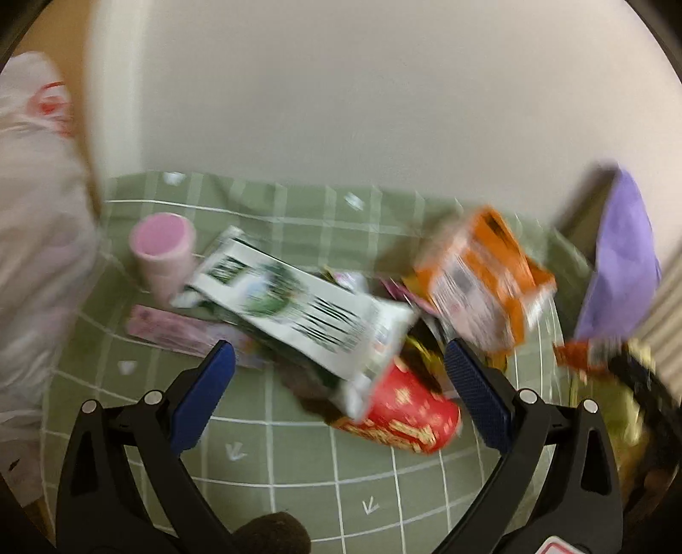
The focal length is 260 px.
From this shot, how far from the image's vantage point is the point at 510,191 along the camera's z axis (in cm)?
25.8

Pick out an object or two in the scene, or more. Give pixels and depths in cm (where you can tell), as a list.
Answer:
- white plastic bag [39, 255]
- pink cup [164, 251]: 13.8 cm
- pink flat box [179, 332]: 16.9 cm
- red cup [405, 413]: 14.4 cm
- orange packet [482, 277]: 23.0 cm

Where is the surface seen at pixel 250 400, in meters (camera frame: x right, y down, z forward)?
(-0.061, 0.088, 0.158)

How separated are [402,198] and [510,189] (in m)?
0.149

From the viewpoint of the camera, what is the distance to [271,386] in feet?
0.557

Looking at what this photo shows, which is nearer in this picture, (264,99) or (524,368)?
(264,99)

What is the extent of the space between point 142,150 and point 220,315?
0.587 ft

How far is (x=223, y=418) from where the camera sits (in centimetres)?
14.4

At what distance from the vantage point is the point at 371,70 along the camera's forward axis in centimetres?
16.0

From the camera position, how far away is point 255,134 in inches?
7.70

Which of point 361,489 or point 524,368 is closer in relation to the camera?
point 361,489

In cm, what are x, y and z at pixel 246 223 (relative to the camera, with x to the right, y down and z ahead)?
(-8.5, -4.7, 23.0)

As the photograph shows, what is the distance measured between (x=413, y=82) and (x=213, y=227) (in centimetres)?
21.8

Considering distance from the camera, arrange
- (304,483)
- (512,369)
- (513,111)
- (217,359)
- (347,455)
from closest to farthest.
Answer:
(217,359) → (304,483) → (347,455) → (513,111) → (512,369)

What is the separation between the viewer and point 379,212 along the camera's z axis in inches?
9.67

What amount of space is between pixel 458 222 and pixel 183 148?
0.275 m

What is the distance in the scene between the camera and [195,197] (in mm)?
208

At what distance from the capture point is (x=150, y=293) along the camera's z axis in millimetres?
174
